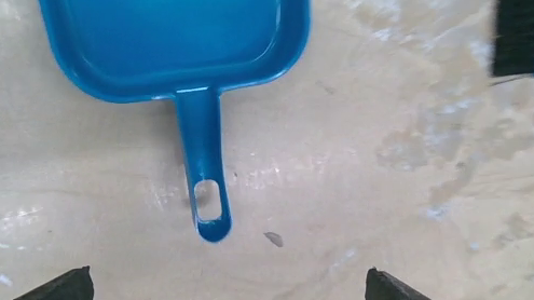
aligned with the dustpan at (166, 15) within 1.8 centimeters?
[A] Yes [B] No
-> B
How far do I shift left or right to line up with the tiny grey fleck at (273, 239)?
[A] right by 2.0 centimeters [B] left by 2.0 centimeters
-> A
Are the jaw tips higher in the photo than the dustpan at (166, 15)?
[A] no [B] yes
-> A
